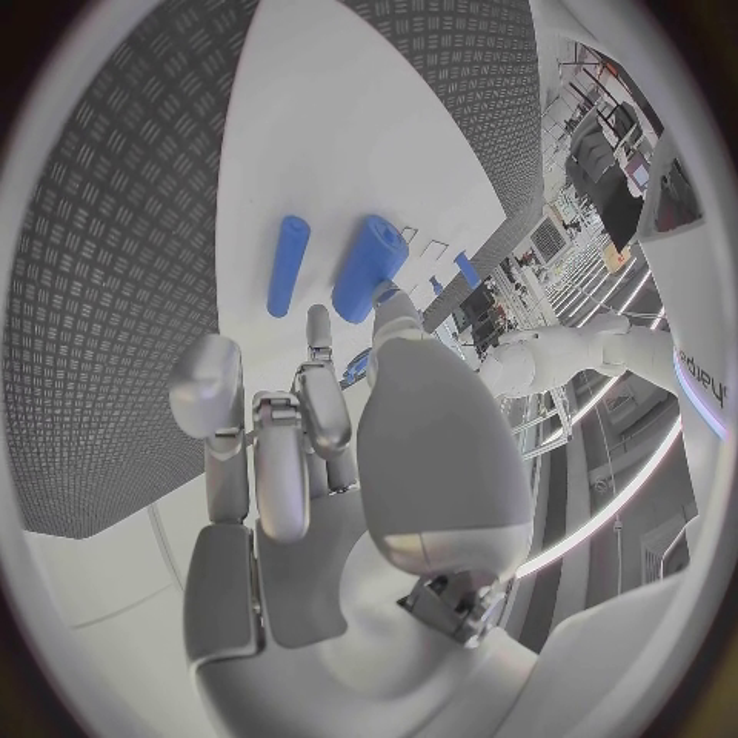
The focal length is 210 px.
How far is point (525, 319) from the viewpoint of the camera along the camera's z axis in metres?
1.144

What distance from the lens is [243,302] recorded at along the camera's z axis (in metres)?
0.111

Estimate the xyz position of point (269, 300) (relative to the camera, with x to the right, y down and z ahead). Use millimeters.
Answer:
(-54, -32, 112)

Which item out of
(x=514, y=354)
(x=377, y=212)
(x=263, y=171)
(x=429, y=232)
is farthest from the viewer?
(x=514, y=354)

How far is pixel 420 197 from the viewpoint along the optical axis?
12.9 centimetres

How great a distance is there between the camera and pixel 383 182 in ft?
0.335

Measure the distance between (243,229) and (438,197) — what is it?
0.477 ft

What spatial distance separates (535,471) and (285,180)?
9.989ft

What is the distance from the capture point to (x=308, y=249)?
0.113 metres

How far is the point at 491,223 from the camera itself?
247mm

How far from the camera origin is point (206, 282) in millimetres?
89

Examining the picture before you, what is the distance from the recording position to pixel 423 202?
5.31 inches

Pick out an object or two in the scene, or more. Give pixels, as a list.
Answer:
- thick blue cylinder [369,266]

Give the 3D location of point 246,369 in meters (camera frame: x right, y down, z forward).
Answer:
(-0.103, 0.001, 0.168)

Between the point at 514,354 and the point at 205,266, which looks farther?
the point at 514,354

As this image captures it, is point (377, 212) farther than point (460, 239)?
No

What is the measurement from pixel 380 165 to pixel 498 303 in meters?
2.034

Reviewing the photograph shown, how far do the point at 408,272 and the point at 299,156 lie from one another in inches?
6.02
